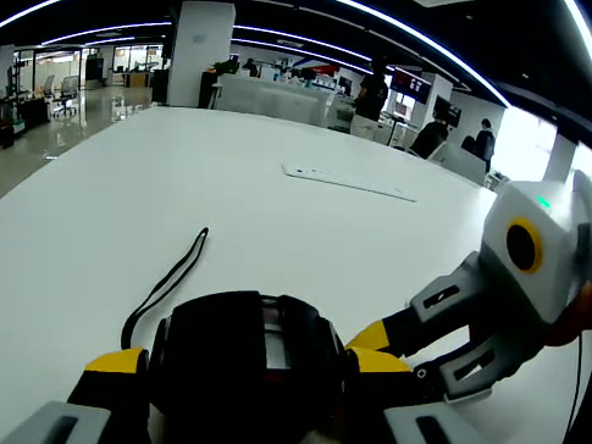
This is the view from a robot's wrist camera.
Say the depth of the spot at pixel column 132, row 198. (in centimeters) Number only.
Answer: 27.2
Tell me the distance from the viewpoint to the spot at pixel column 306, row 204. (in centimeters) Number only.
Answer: 36.9
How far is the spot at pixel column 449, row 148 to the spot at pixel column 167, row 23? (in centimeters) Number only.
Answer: 597.4
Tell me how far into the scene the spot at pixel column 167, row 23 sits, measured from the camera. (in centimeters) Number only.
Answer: 391.7
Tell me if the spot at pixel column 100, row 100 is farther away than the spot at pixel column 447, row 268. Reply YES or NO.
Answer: YES.
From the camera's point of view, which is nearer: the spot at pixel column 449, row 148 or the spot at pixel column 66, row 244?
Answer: spot at pixel column 66, row 244
